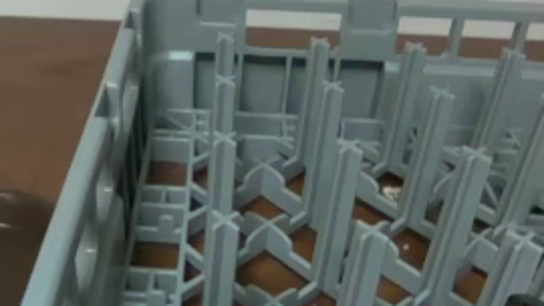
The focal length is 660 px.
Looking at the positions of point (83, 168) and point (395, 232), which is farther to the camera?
point (395, 232)

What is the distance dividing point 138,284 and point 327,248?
0.297ft

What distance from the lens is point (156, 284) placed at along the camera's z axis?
0.31 meters

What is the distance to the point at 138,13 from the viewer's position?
0.36 m

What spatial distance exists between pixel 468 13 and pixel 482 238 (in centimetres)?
14.3

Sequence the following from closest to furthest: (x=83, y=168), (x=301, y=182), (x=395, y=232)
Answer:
(x=83, y=168)
(x=395, y=232)
(x=301, y=182)

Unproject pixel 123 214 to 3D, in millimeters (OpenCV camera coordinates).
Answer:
(-73, 30, 316)

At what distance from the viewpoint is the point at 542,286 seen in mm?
329

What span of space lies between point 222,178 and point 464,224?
0.12 metres

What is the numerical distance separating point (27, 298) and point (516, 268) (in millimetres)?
172

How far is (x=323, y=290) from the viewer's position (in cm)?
32.3

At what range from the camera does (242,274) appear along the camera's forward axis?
32.7 centimetres

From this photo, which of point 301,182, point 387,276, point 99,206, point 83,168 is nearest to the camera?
point 83,168

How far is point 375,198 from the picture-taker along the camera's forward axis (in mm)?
384

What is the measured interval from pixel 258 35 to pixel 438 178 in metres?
0.17

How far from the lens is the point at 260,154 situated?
16.19 inches

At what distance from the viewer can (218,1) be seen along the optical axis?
0.39m

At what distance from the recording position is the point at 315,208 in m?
0.37

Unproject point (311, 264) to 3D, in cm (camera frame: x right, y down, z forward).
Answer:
(1.7, 5.4, 33.1)

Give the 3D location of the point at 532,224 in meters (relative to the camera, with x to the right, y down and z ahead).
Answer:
(0.139, 0.038, 0.387)

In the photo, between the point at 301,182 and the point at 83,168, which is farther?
the point at 301,182

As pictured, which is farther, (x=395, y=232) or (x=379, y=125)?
(x=379, y=125)

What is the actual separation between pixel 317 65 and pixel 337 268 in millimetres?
136
